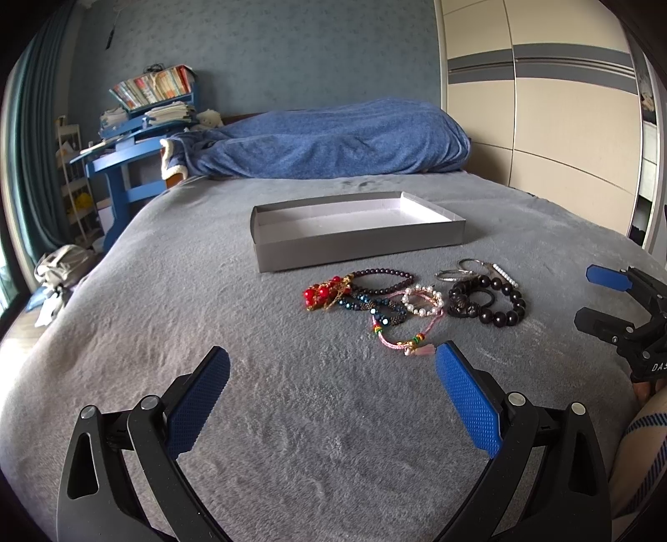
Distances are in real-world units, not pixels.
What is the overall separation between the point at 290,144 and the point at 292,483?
1.09 meters

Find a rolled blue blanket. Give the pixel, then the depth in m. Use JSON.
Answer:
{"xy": [333, 142], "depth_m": 0.967}

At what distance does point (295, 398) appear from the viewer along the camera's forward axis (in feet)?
0.48

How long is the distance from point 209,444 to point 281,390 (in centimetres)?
6.0

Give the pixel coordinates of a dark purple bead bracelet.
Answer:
(382, 280)

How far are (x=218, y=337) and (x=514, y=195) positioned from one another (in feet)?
3.10

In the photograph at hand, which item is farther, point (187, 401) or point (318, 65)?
point (318, 65)

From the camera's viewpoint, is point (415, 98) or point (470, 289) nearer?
point (470, 289)

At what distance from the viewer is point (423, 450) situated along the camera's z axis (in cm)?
11.1

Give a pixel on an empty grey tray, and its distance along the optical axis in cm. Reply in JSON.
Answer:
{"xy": [358, 242], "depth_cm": 29.4}

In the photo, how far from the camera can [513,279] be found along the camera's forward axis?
26.0cm

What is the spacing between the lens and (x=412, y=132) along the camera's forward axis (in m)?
0.97

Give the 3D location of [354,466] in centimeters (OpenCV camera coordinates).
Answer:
(1.1, 9.9, 10.7)

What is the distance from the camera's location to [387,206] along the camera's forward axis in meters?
0.48

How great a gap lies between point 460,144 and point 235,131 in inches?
43.31

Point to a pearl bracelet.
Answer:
(422, 300)

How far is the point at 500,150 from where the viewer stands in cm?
129.8

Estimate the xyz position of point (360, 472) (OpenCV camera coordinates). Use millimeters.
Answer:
(14, 101, 103)

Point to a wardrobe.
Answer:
(541, 125)

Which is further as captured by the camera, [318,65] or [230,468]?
[318,65]

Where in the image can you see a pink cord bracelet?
(402, 339)

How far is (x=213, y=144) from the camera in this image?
3.011 ft

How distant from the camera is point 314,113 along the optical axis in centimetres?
111.5
